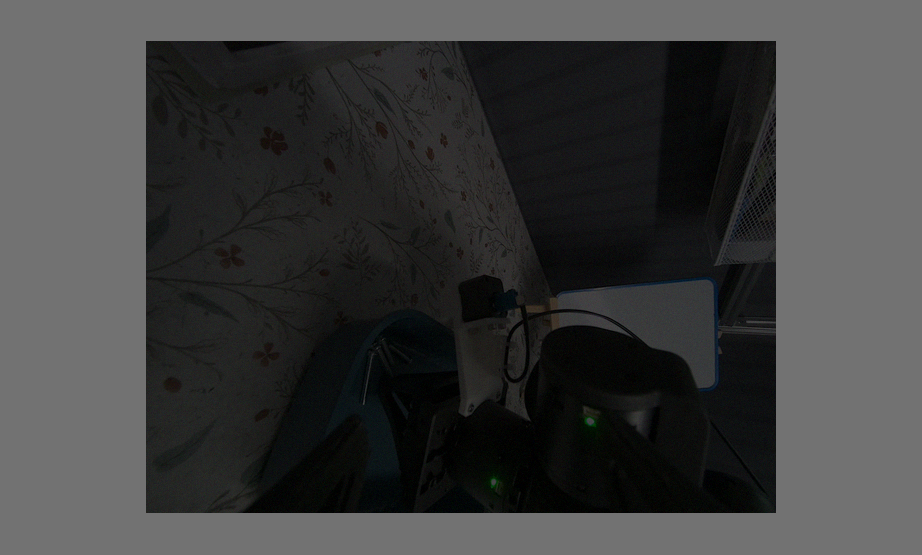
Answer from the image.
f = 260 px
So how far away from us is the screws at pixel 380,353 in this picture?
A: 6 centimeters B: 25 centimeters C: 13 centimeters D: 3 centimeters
B
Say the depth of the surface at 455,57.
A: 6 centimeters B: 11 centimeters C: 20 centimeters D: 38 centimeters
D
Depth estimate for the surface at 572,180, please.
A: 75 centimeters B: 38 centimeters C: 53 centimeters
C
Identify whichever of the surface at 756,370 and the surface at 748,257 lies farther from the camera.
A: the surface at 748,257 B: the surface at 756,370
B
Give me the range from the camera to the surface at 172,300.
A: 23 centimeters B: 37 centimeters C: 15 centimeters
C
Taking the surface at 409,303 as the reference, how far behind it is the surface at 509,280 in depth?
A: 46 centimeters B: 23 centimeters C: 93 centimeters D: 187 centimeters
B
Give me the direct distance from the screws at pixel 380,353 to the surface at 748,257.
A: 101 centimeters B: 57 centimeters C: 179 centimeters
B
